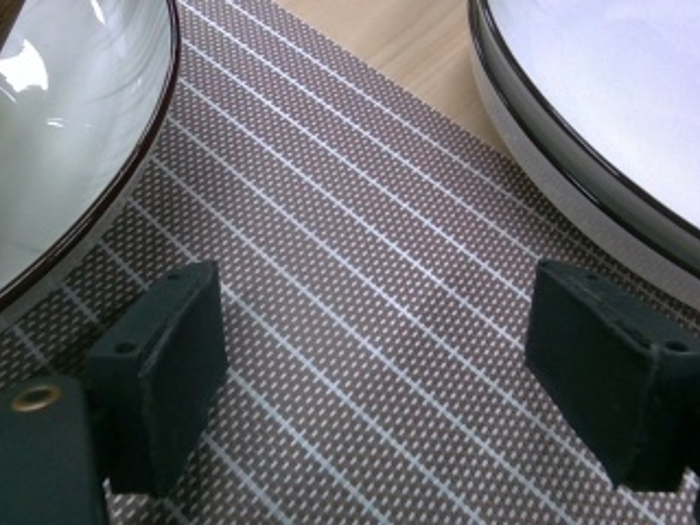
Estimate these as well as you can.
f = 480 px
Not the pixel distance, the real one: how far is the plate at (31, 173) from the spot at pixel (97, 125)?
=> Around 2.1 cm.
Not the pixel distance, the real one: how far is the spot at pixel (558, 125) from the spot at pixel (289, 178)?
=> Around 6.8 cm.
Not the pixel distance, the real one: how far is the spot at pixel (344, 392) from the spot at pixel (224, 103)?
=> Around 9.3 cm.
Not the pixel distance, the real one: how far is the spot at pixel (484, 313) from the spot at pixel (1, 381)?
=> Around 11.0 cm.
Let me know whether the spot at pixel (558, 125) is farther from the camera than 6 cm.
=> Yes.
camera to the plate at (31, 173) distance pls
=> Around 12.0 cm.
Farther one, the spot at pixel (289, 178) or the spot at pixel (1, 381)?
=> The spot at pixel (289, 178).
